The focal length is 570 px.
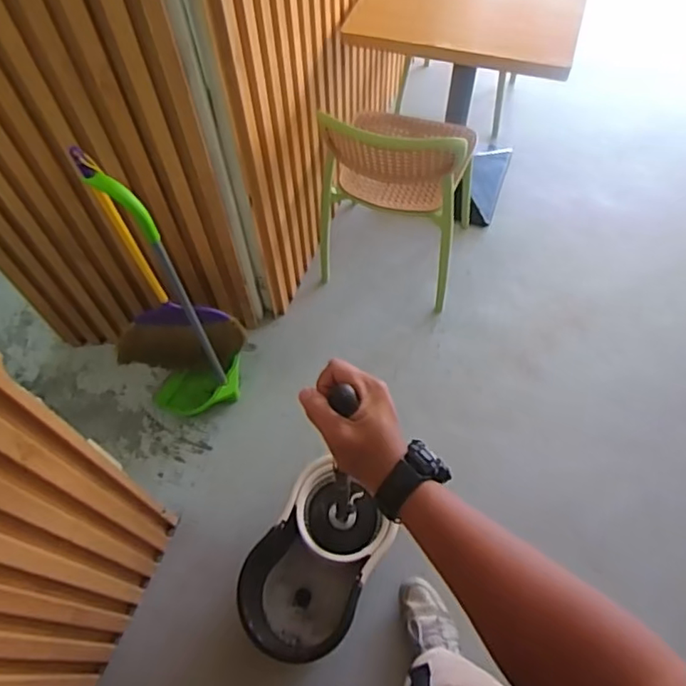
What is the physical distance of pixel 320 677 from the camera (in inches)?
53.19

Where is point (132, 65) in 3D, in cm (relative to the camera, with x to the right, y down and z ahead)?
(-38.8, -51.1, 97.0)

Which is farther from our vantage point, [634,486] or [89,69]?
[634,486]

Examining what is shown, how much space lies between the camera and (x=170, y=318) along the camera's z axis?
59.45 inches

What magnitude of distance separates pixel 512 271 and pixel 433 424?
0.563 meters

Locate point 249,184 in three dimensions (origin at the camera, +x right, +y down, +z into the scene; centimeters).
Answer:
(-22.6, -38.6, 132.7)

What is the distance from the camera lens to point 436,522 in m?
0.518

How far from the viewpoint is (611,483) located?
64.23 inches

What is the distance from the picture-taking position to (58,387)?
67.74 inches

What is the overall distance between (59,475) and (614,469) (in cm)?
138.3

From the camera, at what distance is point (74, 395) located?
172.2 centimetres

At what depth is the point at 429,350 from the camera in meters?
1.747

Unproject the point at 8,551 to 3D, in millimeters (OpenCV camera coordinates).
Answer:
(-517, 315, 898)

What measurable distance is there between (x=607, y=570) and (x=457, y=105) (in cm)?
138.0

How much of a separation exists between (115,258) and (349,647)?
43.43 inches

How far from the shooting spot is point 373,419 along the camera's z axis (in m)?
0.547

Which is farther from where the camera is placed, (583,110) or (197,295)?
(583,110)

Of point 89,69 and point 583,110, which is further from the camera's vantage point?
point 583,110

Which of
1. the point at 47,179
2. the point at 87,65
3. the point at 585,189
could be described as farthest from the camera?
the point at 585,189

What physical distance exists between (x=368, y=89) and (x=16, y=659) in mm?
1738

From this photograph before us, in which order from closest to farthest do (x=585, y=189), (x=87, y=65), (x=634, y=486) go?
(x=87, y=65) → (x=634, y=486) → (x=585, y=189)

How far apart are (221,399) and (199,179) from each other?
26.33 inches

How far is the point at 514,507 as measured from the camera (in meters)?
1.665
